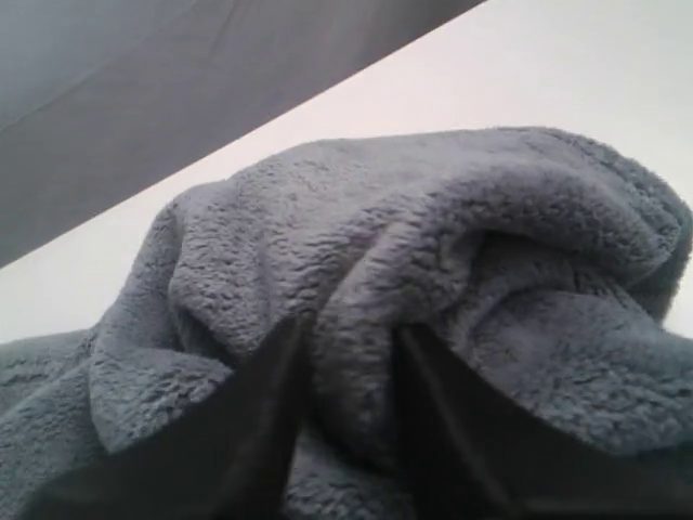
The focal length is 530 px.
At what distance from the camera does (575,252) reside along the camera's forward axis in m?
0.12

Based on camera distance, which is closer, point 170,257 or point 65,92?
point 170,257

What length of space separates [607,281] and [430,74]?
0.713 feet

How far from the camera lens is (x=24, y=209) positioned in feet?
2.34

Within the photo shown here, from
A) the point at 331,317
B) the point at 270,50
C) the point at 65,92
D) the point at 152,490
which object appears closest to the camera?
the point at 152,490

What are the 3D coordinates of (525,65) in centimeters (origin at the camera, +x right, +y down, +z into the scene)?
(10.2, -9.6, 30.1)

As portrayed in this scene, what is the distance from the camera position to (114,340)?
138 millimetres

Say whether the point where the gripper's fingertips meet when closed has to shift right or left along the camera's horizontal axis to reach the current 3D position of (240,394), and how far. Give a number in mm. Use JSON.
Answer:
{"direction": "left", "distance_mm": 18}

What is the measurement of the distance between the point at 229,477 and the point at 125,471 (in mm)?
13

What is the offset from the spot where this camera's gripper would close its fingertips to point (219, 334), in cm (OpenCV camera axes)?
(-3.1, -0.9, 0.4)

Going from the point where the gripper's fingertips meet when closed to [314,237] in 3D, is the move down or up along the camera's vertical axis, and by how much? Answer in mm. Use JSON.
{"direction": "up", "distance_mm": 31}

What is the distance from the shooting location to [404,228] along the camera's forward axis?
108mm

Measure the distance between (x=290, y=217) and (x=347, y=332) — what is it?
0.04 meters

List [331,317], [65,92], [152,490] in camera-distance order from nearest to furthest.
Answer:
[152,490] < [331,317] < [65,92]

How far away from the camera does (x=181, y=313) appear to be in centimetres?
13.4

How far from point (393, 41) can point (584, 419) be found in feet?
2.90

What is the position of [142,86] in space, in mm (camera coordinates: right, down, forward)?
(-271, -200, 719)

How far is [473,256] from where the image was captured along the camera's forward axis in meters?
0.11

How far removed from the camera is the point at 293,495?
10.1 centimetres

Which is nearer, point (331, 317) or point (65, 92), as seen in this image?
point (331, 317)

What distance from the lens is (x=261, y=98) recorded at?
0.83m

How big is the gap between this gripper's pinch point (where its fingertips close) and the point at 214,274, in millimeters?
42

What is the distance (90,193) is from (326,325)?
2.433 feet

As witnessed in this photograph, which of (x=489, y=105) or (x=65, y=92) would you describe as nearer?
(x=489, y=105)

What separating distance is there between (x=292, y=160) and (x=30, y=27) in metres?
0.61

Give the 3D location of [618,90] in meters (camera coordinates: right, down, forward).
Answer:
(0.139, -0.074, 0.273)

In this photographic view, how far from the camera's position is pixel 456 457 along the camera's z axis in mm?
74
